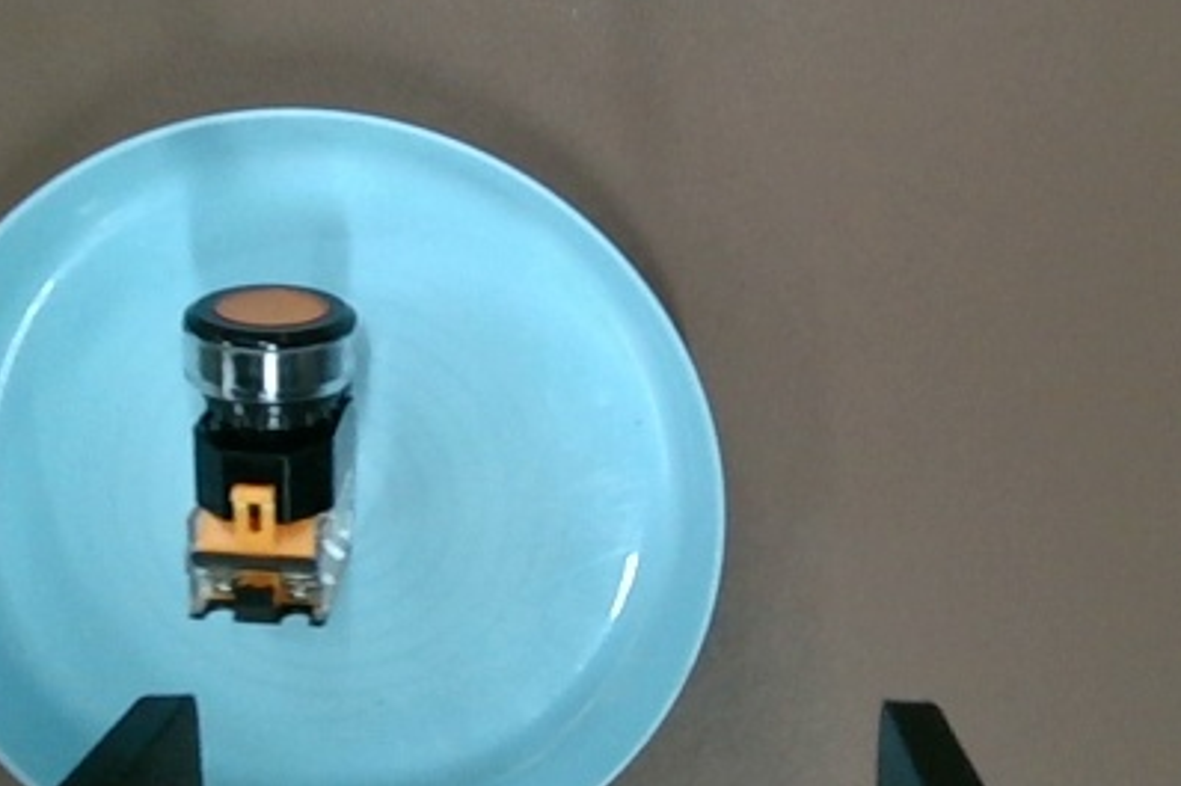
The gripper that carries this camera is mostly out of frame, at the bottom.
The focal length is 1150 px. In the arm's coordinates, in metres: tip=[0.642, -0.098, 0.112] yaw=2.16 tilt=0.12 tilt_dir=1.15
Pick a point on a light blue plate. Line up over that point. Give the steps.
Light blue plate: pixel (505, 651)
Spot straight below the gripper: (536, 501)
Error right in the image: about -0.009 m
Error up in the image: about -0.039 m
Image right, in the arm's axes = (cos(yaw), sin(yaw)) = (cos(2.16), sin(2.16)) = (-0.556, 0.831)
Image up, in the arm's axes = (-sin(yaw), cos(yaw)) = (-0.831, -0.556)
Move = error right * image right + error up * image up = -0.009 * (-0.556, 0.831) + (-0.039) * (-0.831, -0.556) = (0.037, 0.014) m
Target = tip + move = (0.642, -0.098) + (0.037, 0.014) = (0.679, -0.084) m
Distance to move = sqrt(0.037^2 + 0.014^2) = 0.040 m
Already lined up (within 0.02 m)? 0.040 >= 0.02, so no
